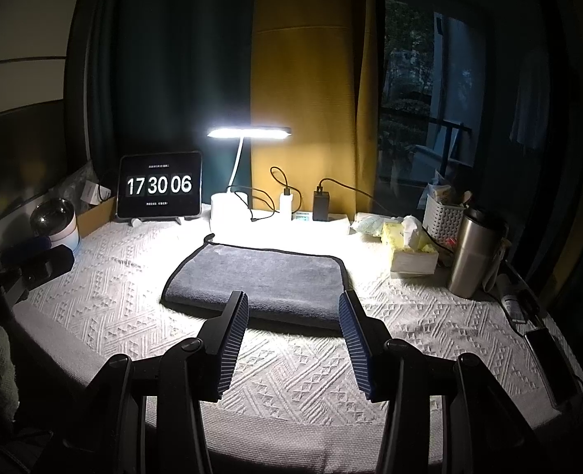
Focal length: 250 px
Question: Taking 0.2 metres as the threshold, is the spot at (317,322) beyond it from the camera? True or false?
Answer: True.

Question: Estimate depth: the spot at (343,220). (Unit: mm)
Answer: About 647 millimetres.

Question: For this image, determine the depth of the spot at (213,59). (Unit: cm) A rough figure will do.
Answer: About 51 centimetres.

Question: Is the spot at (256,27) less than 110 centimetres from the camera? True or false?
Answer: True.

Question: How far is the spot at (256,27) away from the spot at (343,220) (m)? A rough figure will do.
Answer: About 0.55 metres.

